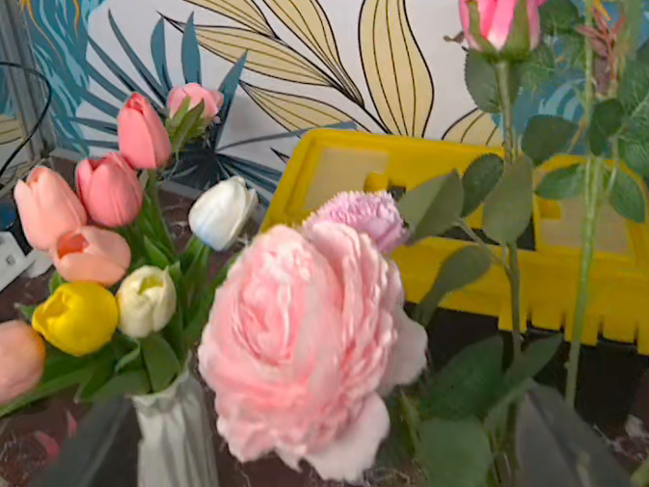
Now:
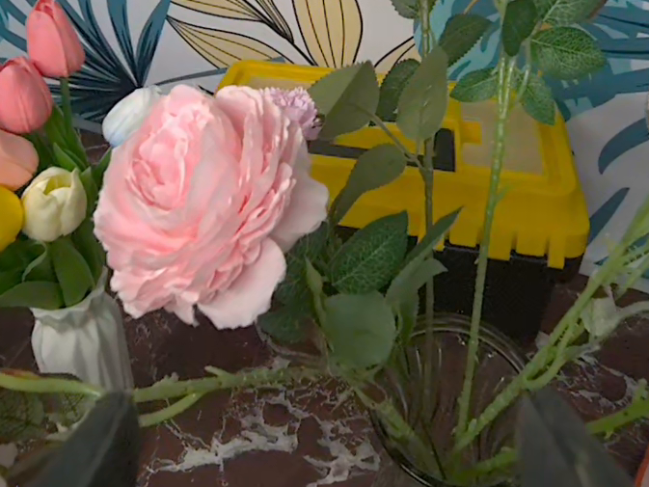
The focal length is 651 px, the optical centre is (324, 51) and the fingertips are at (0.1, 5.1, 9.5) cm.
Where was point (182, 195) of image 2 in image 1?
[287, 346]
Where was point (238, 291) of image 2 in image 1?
[343, 445]
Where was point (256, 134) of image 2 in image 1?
[356, 282]
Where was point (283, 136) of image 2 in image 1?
[381, 283]
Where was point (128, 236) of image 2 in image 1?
[235, 381]
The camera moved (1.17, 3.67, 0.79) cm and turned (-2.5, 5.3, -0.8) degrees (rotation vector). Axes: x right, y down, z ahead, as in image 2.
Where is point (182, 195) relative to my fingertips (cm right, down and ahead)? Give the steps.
In image 1: (287, 346)
Lens distortion: small, but non-square pixels can throw off triangulation
Depth by eye ≈ 19.6 cm
Right of the camera ≈ -4.3 cm
Down from the camera ≈ 4.0 cm
Offset = (right, down, depth) − fingertips = (-4.3, 4.0, 19.6) − (0.1, 5.1, 9.5) = (-4.4, -1.1, 10.1) cm
Between the fingers? no
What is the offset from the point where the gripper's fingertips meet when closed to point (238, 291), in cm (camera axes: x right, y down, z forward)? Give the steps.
In image 1: (343, 445)
Lens distortion: small, but non-square pixels can throw off triangulation
Depth by eye ≈ 20.3 cm
Right of the camera ≈ -2.7 cm
Down from the camera ≈ 7.0 cm
Offset = (right, down, depth) − fingertips = (-2.7, 7.0, 20.3) − (0.1, 5.1, 9.5) = (-2.8, 1.9, 10.8) cm
Between the fingers? no
